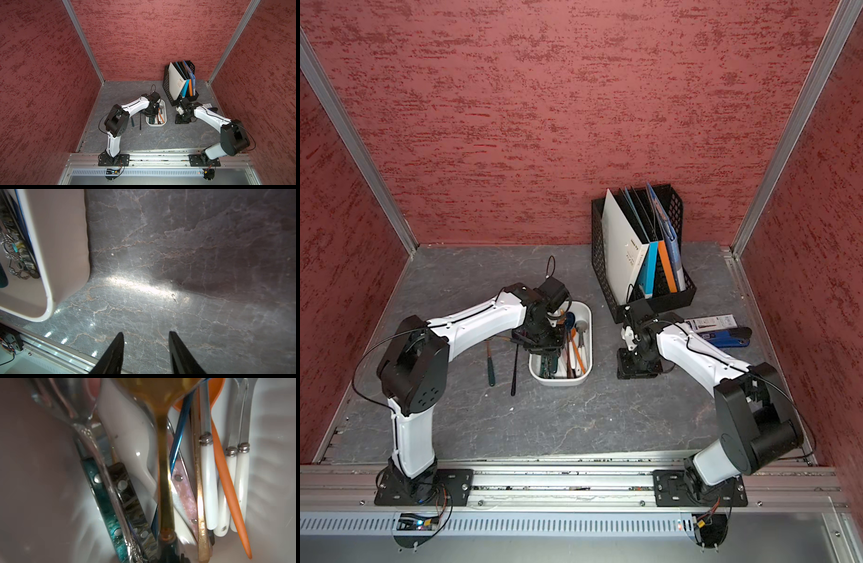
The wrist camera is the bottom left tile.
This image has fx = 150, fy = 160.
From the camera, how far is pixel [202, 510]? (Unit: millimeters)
116 millimeters
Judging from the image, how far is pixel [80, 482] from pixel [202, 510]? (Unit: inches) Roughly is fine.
4 inches
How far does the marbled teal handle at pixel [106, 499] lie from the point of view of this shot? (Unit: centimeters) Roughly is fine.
10 centimeters
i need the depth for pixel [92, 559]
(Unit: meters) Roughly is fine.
0.12 meters
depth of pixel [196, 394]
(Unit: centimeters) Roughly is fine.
9 centimeters
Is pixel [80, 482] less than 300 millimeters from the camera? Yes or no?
Yes
